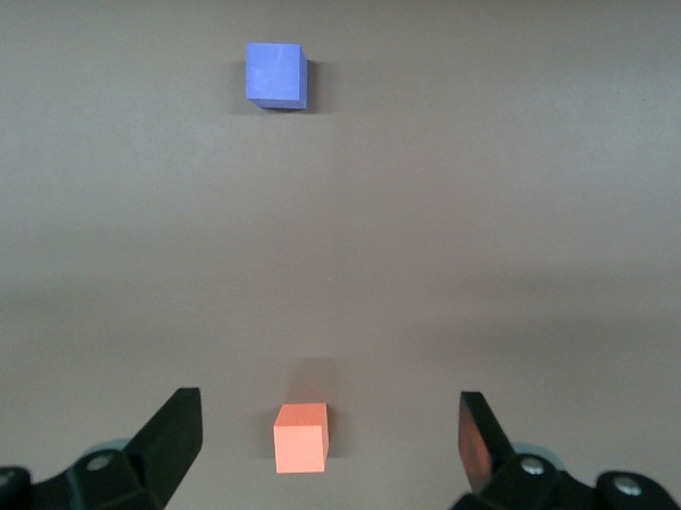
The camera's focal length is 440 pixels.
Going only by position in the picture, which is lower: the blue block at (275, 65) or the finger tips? the finger tips
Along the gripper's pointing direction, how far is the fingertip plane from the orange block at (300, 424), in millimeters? about 361mm
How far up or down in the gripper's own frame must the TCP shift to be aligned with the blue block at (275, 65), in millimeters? up by 212mm
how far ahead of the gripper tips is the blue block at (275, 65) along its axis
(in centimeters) about 33.8cm
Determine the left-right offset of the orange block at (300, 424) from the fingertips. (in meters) left by 0.064m
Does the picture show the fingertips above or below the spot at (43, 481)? above
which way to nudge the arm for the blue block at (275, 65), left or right left
